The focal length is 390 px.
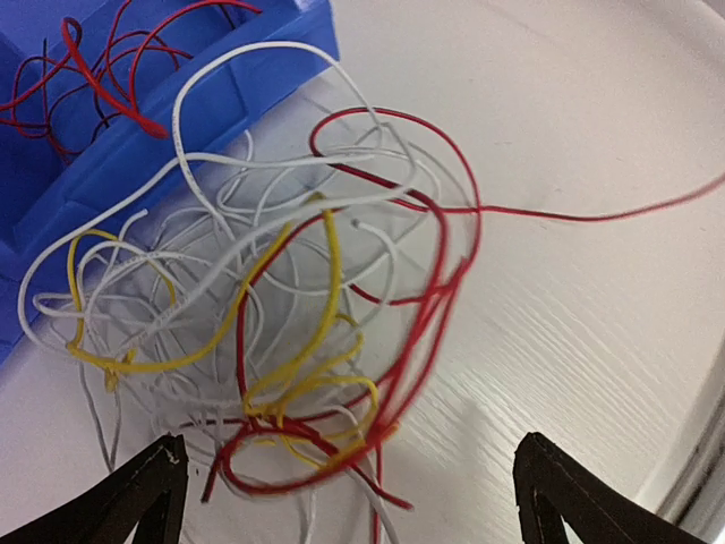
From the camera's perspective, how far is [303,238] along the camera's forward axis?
14.9 centimetres

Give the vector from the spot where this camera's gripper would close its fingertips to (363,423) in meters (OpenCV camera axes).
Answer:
(0.004, 0.004, 0.038)

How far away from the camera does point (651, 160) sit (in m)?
0.144

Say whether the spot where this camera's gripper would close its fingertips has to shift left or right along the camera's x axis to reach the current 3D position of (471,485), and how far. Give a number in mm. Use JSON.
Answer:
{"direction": "right", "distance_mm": 44}

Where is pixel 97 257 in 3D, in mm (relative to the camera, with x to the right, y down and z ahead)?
(-111, -3, 144)

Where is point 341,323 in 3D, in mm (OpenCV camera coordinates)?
(-4, 21, 140)

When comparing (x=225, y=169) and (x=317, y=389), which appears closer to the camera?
(x=317, y=389)

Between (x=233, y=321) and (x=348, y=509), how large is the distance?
0.276 feet

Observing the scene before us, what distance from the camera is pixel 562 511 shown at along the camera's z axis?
66mm

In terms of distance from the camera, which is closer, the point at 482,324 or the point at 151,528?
the point at 151,528

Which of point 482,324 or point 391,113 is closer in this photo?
point 482,324

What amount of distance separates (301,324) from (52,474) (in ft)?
0.512

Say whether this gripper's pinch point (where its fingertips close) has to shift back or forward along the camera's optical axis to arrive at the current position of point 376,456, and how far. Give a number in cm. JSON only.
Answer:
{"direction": "forward", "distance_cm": 3.4}

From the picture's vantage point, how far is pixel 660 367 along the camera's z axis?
122 mm

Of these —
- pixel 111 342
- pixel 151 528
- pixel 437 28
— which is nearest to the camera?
pixel 151 528

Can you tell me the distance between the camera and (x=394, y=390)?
0.133 meters

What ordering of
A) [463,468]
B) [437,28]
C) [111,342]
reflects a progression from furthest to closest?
1. [437,28]
2. [111,342]
3. [463,468]

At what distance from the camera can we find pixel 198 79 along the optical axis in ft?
0.355

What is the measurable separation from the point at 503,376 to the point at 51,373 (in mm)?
205

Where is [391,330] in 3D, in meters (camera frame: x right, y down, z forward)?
(0.014, 0.023, 0.138)

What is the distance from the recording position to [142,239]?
6.14 inches

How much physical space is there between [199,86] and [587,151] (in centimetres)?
16.1

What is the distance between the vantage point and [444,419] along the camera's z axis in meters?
0.128

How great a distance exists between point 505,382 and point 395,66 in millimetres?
147

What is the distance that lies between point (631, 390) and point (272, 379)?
14.4 centimetres

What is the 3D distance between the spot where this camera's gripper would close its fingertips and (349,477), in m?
0.041

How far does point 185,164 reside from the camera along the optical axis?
119 millimetres
